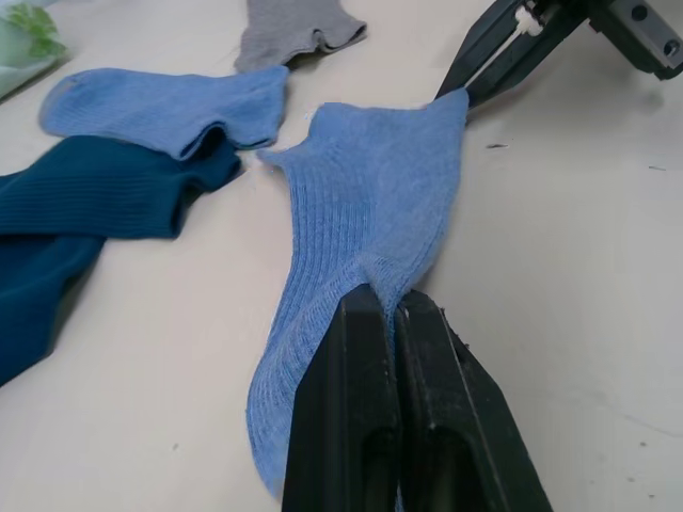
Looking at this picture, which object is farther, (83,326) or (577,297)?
(83,326)

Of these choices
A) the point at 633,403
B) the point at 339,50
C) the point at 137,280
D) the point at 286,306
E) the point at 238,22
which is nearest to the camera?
the point at 633,403

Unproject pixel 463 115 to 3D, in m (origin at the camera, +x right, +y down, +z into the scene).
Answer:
(0.055, -0.060, 0.183)

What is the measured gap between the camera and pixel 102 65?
0.373 m

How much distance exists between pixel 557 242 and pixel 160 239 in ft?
0.566

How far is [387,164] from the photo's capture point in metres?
0.173

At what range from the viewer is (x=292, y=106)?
0.257m

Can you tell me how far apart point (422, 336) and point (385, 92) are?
203mm

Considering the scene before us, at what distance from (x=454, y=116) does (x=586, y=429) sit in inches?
5.01

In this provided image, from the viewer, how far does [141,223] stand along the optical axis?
0.676 feet

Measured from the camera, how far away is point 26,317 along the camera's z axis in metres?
0.171

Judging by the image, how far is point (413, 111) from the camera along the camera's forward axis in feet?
0.626

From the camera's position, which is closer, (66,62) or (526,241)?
(526,241)

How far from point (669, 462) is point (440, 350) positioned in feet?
0.277

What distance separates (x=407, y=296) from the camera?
8.7cm

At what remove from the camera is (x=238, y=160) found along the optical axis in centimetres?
22.5

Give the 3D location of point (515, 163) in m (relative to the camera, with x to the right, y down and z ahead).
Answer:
(0.077, -0.039, 0.181)

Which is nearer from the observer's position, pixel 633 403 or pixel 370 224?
pixel 633 403

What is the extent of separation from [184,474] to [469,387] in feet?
0.341

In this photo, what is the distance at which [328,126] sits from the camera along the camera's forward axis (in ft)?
0.683

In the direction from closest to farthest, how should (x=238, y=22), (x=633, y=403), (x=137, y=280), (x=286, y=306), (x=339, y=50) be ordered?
(x=633, y=403) → (x=286, y=306) → (x=137, y=280) → (x=339, y=50) → (x=238, y=22)

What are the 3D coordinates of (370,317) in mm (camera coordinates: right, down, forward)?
(6, 11, 76)

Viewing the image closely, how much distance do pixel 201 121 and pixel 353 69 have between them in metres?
0.102
